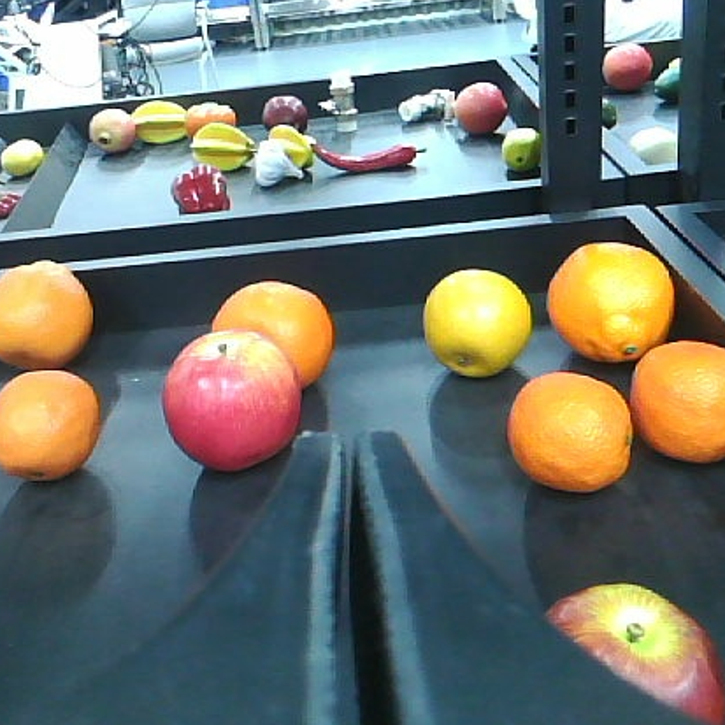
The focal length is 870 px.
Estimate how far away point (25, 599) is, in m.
0.508
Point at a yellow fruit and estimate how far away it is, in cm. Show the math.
Position in the image: (476, 311)
Edge pixels: (423, 323), (531, 323)
Size in the image = 531 - 423 = 108 px
True size: about 8.2 cm
Distance = focal length * true size / size in the image = 870 * 8.2 / 108 = 66.1 cm
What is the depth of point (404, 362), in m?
0.725
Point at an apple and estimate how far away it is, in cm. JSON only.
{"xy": [632, 631], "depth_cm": 34.0}
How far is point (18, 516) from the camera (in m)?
0.572
